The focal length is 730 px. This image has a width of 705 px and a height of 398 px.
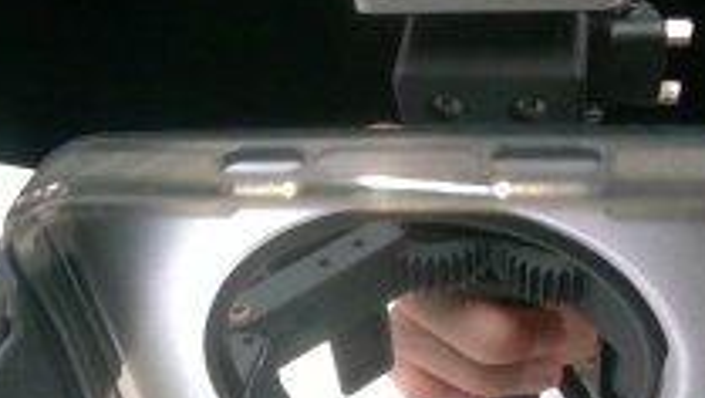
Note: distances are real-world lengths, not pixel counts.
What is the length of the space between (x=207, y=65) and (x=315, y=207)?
3.719 feet

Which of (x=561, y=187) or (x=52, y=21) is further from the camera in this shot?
(x=52, y=21)

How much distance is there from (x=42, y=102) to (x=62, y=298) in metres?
1.265

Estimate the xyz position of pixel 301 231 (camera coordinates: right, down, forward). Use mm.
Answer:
(-5, 3, 67)

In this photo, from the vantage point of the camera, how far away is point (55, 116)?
1228 mm

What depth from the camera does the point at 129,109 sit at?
120.8 centimetres

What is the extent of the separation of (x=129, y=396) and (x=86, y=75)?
3.975 ft

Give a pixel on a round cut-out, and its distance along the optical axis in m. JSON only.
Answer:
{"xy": [467, 352], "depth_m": 0.219}

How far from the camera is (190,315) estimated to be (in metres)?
0.072

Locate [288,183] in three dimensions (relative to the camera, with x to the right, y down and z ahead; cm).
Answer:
(-0.6, -0.1, 6.5)

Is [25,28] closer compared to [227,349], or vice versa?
[227,349]

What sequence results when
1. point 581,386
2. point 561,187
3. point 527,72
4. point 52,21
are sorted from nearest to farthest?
point 561,187 → point 527,72 → point 581,386 → point 52,21

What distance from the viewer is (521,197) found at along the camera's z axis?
6.3 cm

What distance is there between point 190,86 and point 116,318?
1142mm

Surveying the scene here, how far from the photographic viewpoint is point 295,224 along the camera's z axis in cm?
6.6

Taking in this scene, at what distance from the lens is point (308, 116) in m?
1.157

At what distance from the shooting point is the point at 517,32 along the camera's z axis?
6.66 inches

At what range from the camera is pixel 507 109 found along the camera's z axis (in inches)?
6.98
